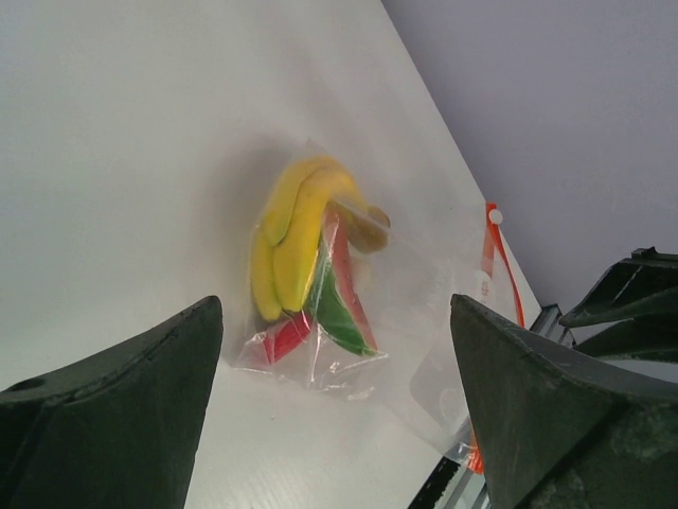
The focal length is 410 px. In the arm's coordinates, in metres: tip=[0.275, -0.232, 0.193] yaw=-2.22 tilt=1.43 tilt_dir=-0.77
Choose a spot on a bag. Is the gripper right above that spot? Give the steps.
Bag: at (424, 318)
Spot straight below the gripper: (159, 388)
Gap right in the picture ≈ 0.158 m
Gap up in the picture ≈ 0.056 m
Picture right, in the arm's axes = (cos(yaw), sin(yaw)) = (cos(-2.22), sin(-2.22)) = (-0.605, -0.797)
Picture up, in the arm's axes = (-sin(yaw), cos(yaw)) = (0.797, -0.605)
Move = gap right × picture right + gap up × picture up = 0.158 × (-0.605, -0.797) + 0.056 × (0.797, -0.605) = (-0.051, -0.160) m
Target = tip + move = (0.275, -0.232) + (-0.051, -0.160) = (0.224, -0.392) m
Length of the move = √((-0.051)² + (-0.160)²) = 0.168 m
Lined up (within 0.02 m)? 0.168 ≥ 0.02, so no
